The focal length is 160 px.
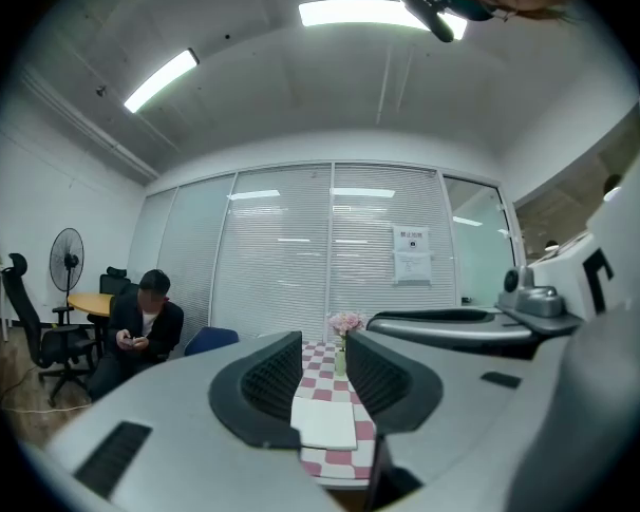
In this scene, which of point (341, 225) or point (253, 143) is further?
point (253, 143)

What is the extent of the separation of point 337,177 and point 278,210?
2.123 feet

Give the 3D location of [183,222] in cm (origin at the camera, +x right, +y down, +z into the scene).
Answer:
(-171.1, -41.3, 160.7)

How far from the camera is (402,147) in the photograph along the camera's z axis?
1385 mm

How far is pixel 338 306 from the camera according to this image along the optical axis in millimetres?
1195

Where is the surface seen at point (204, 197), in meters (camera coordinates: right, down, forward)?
(-1.415, -0.702, 1.627)

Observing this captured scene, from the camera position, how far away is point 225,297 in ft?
4.368

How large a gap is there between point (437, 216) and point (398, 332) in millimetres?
1558

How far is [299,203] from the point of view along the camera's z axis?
1.420 meters

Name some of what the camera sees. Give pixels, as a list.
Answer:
- notebook [325,422]

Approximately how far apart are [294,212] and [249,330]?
1.118 m

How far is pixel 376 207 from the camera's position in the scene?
130.9 centimetres

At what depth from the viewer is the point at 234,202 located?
1.530 meters

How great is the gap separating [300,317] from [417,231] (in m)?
1.199

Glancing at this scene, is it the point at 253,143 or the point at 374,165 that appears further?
the point at 253,143

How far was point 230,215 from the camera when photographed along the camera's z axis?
150.2 cm

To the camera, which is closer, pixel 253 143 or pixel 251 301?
pixel 251 301

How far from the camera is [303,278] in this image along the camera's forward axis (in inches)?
50.12
